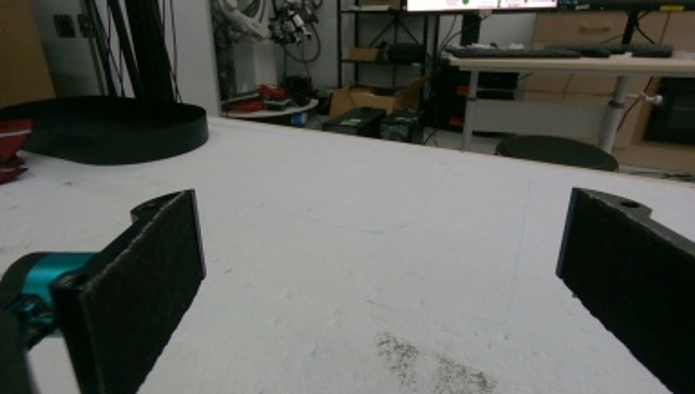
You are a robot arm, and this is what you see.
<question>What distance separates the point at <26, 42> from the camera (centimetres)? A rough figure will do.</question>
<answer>About 127 cm</answer>
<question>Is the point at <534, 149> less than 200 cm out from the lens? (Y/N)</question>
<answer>Y</answer>
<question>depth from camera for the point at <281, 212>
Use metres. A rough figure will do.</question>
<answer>About 0.29 m</answer>
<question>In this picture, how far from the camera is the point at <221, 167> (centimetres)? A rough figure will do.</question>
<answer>About 38 cm</answer>
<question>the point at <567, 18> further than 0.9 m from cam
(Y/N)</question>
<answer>Y</answer>
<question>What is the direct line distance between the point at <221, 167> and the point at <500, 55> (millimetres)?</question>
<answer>About 1317 mm</answer>
